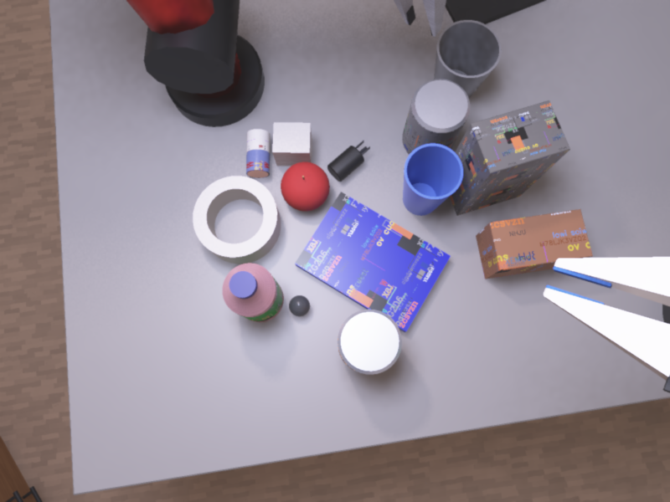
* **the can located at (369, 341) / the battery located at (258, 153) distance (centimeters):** 30.9
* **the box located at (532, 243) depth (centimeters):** 66.6
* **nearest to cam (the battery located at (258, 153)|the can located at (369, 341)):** can
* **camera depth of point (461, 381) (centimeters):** 70.2
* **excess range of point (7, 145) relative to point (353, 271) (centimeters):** 92.3
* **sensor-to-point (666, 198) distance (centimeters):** 75.2
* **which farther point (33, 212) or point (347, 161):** point (33, 212)
